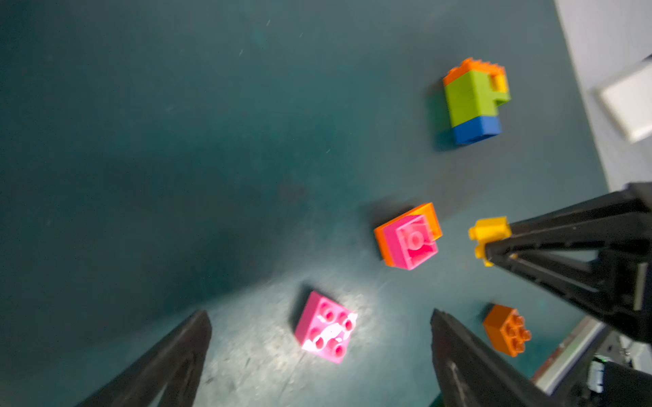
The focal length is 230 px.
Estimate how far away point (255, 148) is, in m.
0.162
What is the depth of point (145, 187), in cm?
13.3
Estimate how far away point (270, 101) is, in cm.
17.1
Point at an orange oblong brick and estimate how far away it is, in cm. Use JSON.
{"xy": [503, 324], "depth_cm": 22.5}
